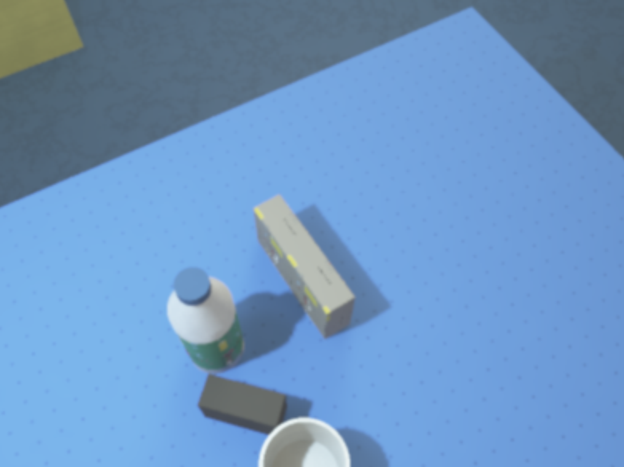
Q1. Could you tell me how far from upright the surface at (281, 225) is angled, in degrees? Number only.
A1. 90

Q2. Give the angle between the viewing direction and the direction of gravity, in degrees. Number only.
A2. 29

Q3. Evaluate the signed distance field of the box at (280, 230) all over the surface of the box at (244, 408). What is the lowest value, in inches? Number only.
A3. 3

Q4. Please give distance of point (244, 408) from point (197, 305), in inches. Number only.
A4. 5

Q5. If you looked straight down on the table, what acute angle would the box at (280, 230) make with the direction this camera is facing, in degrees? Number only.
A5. 34

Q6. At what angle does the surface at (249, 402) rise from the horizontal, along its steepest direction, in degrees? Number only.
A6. 0

